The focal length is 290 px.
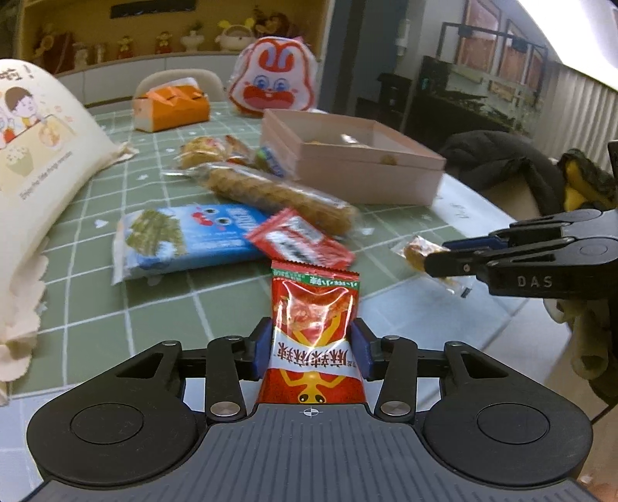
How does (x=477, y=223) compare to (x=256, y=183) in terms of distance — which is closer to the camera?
(x=256, y=183)

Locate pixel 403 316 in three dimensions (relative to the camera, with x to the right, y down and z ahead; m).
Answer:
(0.070, 0.046, 0.204)

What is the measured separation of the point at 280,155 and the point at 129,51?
5.006ft

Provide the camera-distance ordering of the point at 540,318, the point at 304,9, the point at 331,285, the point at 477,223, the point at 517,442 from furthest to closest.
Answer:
the point at 304,9 > the point at 477,223 > the point at 540,318 > the point at 331,285 > the point at 517,442

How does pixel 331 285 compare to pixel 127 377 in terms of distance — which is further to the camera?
pixel 331 285

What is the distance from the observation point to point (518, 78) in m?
2.09

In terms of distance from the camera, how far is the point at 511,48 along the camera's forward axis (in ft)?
6.47

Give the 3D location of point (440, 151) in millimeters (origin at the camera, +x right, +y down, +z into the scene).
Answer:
(398, -314, 778)

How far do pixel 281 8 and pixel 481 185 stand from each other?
157.5 centimetres

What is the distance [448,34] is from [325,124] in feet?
8.37

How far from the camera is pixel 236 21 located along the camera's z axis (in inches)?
47.75

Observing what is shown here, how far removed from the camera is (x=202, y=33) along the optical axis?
117.9 centimetres

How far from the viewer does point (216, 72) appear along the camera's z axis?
119.1 cm

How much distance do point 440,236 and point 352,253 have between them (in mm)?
125

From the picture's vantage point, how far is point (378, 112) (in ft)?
7.60

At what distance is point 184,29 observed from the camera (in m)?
1.12

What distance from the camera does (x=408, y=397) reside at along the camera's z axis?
0.204ft

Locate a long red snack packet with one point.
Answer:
(314, 332)
